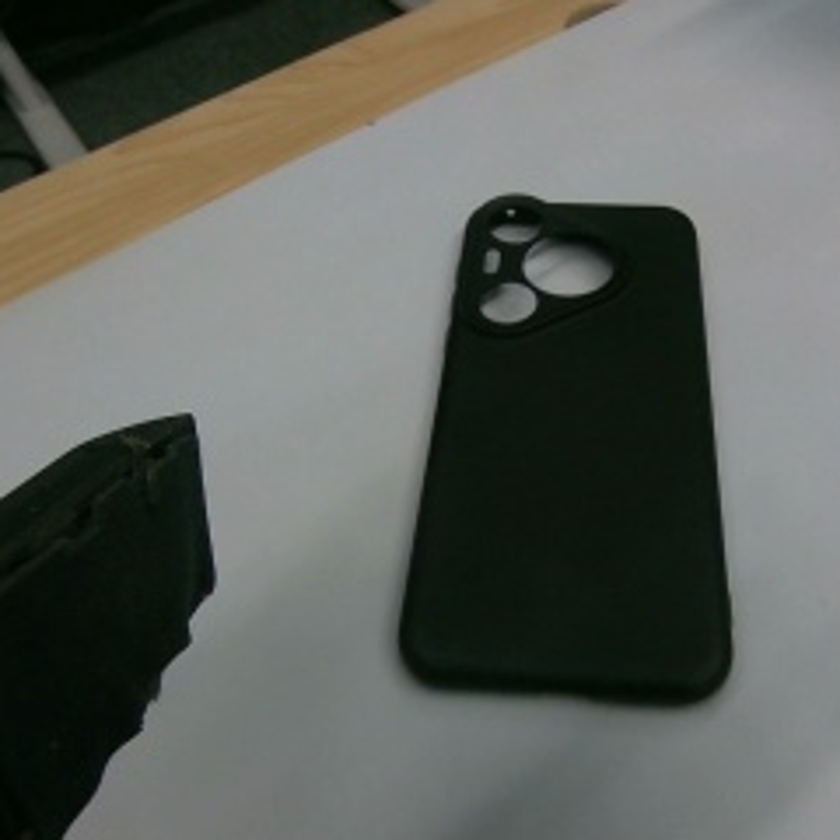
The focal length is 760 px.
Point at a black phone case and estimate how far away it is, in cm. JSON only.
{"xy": [565, 600], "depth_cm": 17.9}
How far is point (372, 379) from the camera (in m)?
0.232
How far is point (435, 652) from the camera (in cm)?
17.3
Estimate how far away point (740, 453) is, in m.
0.211
